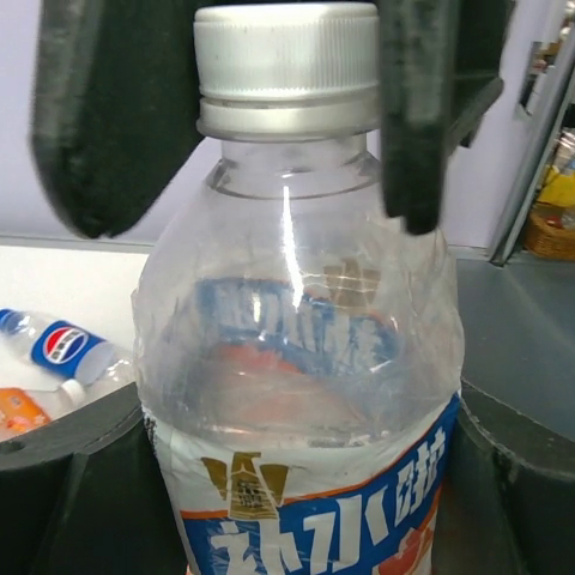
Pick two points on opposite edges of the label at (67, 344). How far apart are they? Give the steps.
True size ~ 6.0 cm
Edges: (55, 371), (76, 327)
Size in pixels = sqrt((76 - 55)**2 + (371 - 327)**2) = 49 px
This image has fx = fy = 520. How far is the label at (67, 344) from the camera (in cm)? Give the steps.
Distance = focal length * true size / size in pixels = 520 * 6.0 / 49 = 63.7 cm
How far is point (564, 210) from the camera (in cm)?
91.9
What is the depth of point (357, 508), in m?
0.09
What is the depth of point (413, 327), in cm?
8.8
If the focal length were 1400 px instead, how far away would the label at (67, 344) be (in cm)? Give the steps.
Distance = focal length * true size / size in pixels = 1400 * 6.0 / 49 = 171.4 cm
